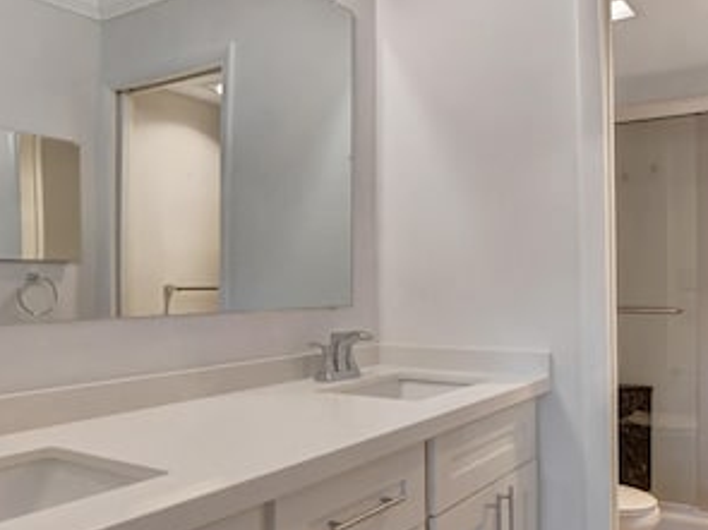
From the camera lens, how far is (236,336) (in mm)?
1808

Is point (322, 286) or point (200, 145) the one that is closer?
point (200, 145)

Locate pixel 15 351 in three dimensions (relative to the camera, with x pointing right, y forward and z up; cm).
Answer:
(-62, 134, -16)

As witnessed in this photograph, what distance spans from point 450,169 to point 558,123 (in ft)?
1.12

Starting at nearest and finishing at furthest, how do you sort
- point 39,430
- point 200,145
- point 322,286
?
point 39,430
point 200,145
point 322,286

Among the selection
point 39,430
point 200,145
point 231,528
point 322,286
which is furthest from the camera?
point 322,286

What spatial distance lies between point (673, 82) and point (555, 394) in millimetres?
2024

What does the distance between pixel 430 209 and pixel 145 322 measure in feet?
3.07

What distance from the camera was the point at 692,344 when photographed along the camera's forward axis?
3314mm

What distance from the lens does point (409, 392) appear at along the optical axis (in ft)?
6.74

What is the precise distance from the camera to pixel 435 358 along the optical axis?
83.0 inches

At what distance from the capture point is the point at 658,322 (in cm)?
334

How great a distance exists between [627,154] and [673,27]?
72 cm

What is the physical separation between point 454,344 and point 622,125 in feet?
5.97

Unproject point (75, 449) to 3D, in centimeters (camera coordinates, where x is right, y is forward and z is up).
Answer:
(-45, 117, -30)

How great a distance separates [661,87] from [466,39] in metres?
1.63

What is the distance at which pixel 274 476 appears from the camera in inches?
39.3

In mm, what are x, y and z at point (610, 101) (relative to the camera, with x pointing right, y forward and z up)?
(702, 1943, 441)

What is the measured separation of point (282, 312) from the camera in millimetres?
1933

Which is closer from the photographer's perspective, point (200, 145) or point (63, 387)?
point (63, 387)

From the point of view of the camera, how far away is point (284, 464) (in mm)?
1029

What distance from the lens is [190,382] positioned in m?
1.65

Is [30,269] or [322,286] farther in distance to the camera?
[322,286]
